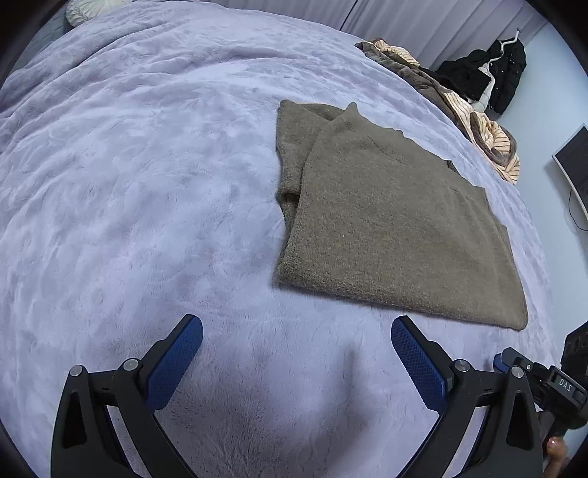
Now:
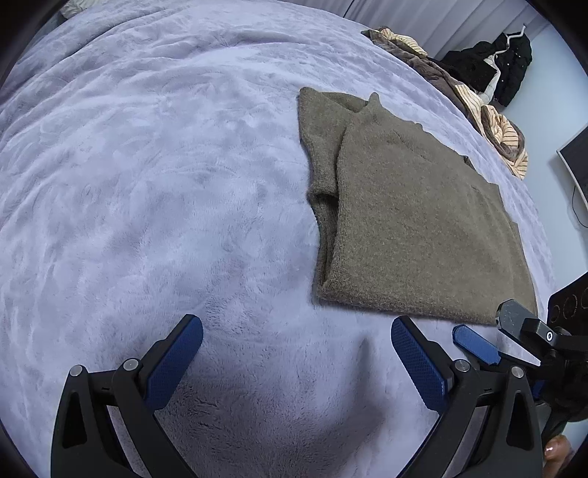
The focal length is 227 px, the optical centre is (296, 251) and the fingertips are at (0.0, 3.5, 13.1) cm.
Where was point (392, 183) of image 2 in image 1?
[358, 184]
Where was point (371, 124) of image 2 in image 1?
[344, 131]
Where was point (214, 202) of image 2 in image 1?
[193, 200]
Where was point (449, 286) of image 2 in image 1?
[415, 278]
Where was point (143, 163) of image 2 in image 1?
[137, 167]
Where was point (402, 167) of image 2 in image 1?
[372, 169]
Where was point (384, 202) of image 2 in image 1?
[348, 200]
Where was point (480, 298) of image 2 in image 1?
[453, 293]
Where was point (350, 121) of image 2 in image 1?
[322, 129]
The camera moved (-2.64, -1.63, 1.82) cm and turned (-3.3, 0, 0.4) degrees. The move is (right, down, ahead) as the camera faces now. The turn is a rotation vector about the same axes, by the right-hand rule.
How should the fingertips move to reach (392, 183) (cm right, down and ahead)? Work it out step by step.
Match in image 1: (358, 184)
Lens distortion: too large to triangulate
Depth: about 19.0 cm
Right of the camera: about 8.9 cm
Down from the camera: about -6.3 cm
Offset = (right, down, depth) - fingertips = (8.9, -6.3, 19.0) - (0.0, 3.5, 13.1) = (8.9, -9.8, 5.9) cm
Between the fingers? no
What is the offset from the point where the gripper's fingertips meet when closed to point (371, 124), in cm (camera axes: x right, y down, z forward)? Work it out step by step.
Match in image 1: (344, 131)
Lens distortion: too large to triangulate
Depth: about 22.2 cm
Right of the camera: about 8.7 cm
Down from the camera: about -14.7 cm
Offset = (right, down, depth) - fingertips = (8.7, -14.7, 22.2) - (0.0, 3.5, 13.1) = (8.7, -18.2, 9.1) cm
Between the fingers? no
